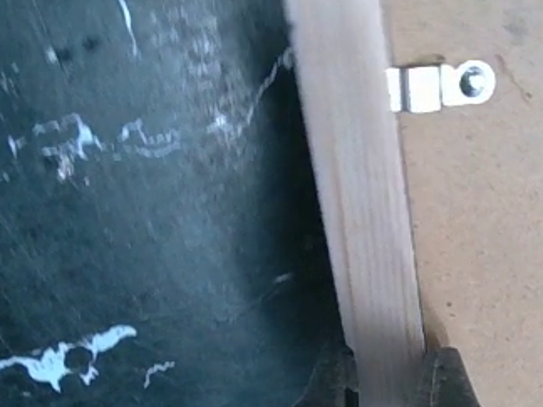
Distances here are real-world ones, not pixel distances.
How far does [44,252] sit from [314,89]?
0.070m

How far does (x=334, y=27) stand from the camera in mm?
122

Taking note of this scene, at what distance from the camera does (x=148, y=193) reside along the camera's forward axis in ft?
0.508

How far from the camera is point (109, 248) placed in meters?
0.160

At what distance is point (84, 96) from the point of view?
0.149 metres

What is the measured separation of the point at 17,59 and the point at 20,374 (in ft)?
0.228

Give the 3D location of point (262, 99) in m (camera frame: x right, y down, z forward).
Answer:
(-0.001, -0.020, 0.146)

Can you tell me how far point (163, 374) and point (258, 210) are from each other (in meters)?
0.046

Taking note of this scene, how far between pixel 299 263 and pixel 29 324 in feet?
0.195

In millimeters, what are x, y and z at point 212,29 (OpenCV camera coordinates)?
(-10, -31, 142)

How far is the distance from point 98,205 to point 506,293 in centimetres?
8.4

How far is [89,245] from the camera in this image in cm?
16.1

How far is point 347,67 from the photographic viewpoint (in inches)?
4.89

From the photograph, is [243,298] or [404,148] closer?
[404,148]

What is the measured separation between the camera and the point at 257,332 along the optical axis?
0.540 feet

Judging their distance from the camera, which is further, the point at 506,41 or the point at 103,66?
the point at 103,66

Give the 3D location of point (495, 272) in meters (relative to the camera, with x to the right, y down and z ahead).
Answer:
(0.045, 0.014, 0.140)

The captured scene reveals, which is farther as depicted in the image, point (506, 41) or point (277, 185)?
point (277, 185)

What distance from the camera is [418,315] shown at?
0.464 ft

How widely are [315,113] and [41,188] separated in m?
0.061

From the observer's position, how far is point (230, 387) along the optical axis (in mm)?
171
